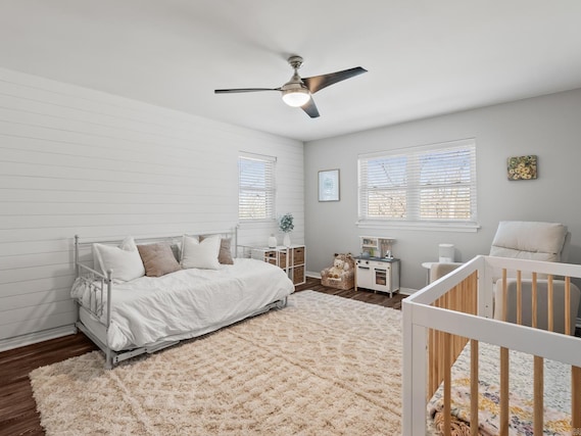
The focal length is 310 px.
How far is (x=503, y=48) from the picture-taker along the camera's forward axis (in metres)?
2.62

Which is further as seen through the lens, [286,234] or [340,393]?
[286,234]

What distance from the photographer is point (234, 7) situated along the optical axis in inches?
81.5

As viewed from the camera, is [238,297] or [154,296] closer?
[154,296]

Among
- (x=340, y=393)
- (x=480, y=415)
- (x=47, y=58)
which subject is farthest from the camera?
(x=47, y=58)

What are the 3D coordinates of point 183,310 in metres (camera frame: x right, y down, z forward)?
(-1.01, 0.87, 2.94)

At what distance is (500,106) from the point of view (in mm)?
3945

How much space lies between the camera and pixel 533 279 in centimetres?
209

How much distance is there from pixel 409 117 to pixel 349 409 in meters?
3.86

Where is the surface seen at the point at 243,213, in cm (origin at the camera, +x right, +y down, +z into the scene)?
(-75, -6, 503)

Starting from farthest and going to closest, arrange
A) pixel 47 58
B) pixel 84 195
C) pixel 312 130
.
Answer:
1. pixel 312 130
2. pixel 84 195
3. pixel 47 58

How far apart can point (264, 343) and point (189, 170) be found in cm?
252

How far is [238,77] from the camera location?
121 inches

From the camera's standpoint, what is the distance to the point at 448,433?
1.15m

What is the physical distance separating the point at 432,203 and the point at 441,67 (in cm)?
211

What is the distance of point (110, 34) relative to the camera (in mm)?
2353

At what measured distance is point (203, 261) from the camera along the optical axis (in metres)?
3.79

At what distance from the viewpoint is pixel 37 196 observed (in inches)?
120

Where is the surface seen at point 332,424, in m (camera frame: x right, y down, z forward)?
(0.25, 1.23, 1.89)

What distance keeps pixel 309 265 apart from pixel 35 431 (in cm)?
462

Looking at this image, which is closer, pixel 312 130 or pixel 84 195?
pixel 84 195

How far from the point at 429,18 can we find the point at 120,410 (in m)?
3.35

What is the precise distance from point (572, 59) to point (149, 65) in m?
3.79
